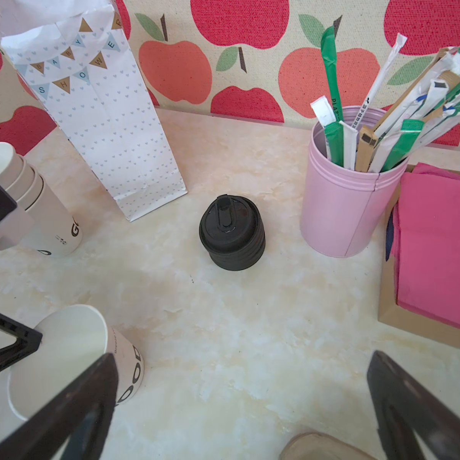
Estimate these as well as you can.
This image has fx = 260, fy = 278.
1. If the pink tumbler and the top lid were packed into a tray keeping their left-to-right order from the photo, which end would the top lid go in, left or right?
left
2. Suppose the top lid gets packed so it sits right over the pink tumbler. In the photo, does the top lid move right or left?
right
